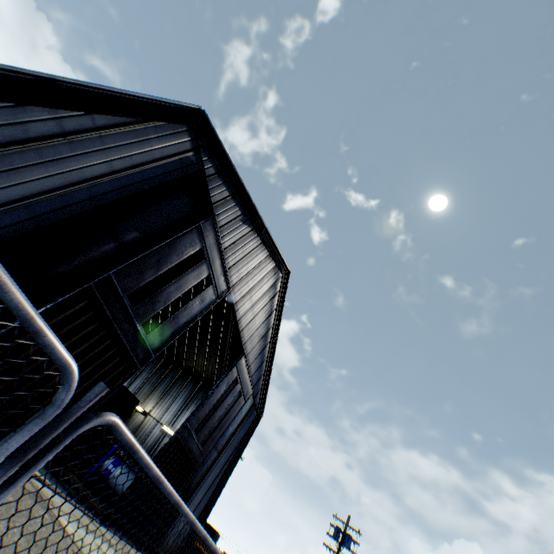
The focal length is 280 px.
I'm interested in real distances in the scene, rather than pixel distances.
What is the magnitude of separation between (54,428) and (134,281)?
33.9 ft

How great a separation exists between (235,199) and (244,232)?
2.06m

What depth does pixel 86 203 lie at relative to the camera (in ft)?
28.7

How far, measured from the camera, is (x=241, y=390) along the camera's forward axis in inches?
794

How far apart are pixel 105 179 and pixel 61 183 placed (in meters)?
1.26

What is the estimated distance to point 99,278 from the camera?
31.0 ft

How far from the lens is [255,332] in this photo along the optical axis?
2023 centimetres

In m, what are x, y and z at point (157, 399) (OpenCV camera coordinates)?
(-11.69, 12.03, 27.20)

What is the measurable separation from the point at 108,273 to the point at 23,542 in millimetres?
6852

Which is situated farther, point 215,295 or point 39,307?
point 215,295

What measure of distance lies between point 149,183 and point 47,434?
10634 mm

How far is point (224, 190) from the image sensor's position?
13828 millimetres

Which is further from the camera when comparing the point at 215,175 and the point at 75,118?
the point at 215,175

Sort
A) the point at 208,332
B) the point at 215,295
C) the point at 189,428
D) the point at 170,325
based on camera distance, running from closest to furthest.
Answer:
the point at 170,325, the point at 215,295, the point at 189,428, the point at 208,332

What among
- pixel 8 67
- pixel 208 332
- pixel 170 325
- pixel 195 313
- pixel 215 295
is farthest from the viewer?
pixel 208 332

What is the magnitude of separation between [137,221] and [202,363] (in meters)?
19.9

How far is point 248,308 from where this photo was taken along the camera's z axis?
18.5 metres

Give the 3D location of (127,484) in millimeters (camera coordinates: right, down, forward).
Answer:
(-10360, 14384, 19219)

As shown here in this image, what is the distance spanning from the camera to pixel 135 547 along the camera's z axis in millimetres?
14281

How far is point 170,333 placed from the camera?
12906 millimetres

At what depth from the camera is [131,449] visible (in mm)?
1806

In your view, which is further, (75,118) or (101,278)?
(101,278)

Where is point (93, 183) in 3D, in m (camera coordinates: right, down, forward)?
(-5.80, -2.95, 8.78)
